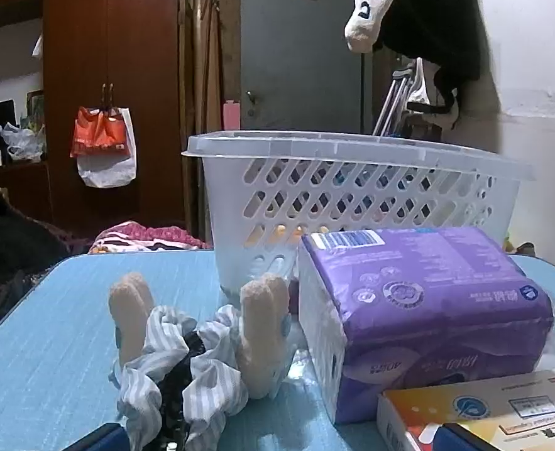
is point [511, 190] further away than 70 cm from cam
no
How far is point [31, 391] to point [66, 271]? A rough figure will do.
around 23 cm
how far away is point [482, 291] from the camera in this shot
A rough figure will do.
around 22 cm
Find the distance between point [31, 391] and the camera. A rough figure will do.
around 24 cm
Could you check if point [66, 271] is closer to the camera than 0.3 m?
no
